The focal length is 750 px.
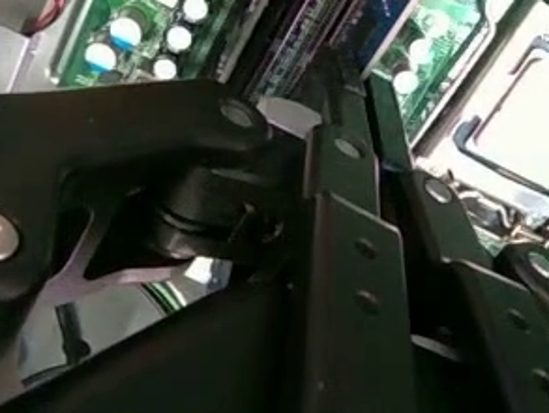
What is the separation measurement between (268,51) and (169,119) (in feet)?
0.266

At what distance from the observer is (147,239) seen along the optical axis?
116 millimetres

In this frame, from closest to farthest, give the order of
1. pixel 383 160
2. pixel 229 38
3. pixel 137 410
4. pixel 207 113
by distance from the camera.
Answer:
pixel 137 410 < pixel 207 113 < pixel 383 160 < pixel 229 38

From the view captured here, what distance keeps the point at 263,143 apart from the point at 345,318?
1.67 inches

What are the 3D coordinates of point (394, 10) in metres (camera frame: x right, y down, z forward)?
(0.029, -0.047, 0.176)

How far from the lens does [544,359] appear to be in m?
0.092

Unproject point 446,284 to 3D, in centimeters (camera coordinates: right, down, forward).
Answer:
(2.4, 1.1, 10.6)

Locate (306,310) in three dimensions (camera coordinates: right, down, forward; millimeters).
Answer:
(4, 11, 83)

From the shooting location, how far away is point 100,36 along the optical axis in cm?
18.3

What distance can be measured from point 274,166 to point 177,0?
0.235ft

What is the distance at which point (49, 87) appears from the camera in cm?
20.6

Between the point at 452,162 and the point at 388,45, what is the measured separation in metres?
0.037

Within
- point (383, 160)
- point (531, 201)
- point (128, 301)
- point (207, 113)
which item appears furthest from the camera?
point (128, 301)

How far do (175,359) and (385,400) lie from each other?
22 mm

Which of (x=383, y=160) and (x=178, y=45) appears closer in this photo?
(x=383, y=160)

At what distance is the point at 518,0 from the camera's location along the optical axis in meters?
0.178

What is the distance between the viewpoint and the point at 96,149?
0.096 metres

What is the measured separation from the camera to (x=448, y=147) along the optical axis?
0.648 ft

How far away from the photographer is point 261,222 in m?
0.115

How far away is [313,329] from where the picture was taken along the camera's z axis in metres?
0.079

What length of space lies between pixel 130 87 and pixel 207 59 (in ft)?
0.241

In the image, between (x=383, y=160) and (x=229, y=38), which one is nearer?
(x=383, y=160)

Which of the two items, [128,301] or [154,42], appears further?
[128,301]
